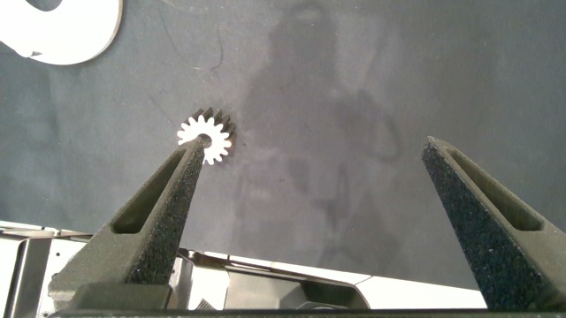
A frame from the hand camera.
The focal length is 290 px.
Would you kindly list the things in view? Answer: Gripper jaws, white gear, white rounded object, dark surface, metallic parts
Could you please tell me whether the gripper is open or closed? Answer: The gripper is open.
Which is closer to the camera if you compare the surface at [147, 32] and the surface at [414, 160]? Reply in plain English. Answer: Between the surface at [147, 32] and the surface at [414, 160], the one more in the foreground is the surface at [147, 32].
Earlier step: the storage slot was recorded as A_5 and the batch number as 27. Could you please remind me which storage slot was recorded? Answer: A_5
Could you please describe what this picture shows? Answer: A gripper's two dark jaws are spread over a dark grey surface with a small white gear on it, a white rounded object at the top left corner and shiny metallic parts along the bottom.
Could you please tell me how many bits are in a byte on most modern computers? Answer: Eight bits
